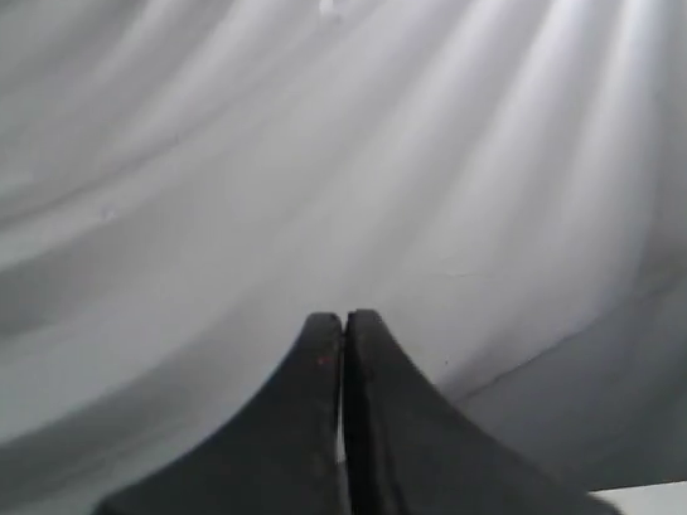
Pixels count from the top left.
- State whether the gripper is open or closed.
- It looks closed.
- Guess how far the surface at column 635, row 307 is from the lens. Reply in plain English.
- The surface at column 635, row 307 sits about 1.085m away.
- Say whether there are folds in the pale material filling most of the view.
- Yes, the pale material has several soft folds running across it.
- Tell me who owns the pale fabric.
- I can't tell from the photo who owns the pale fabric.
